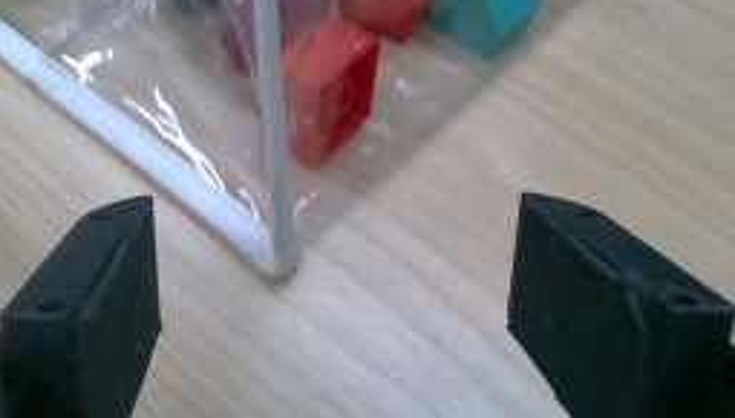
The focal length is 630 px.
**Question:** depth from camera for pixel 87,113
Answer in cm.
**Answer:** About 18.7 centimeters.

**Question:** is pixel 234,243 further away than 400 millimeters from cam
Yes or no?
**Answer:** No.

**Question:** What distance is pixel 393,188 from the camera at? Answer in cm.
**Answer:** About 20.1 centimeters.

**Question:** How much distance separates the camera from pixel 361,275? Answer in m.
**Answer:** About 0.180 meters.

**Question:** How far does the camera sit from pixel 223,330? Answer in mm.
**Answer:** About 162 millimeters.

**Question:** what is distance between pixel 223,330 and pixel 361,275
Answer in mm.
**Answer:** About 42 millimeters.

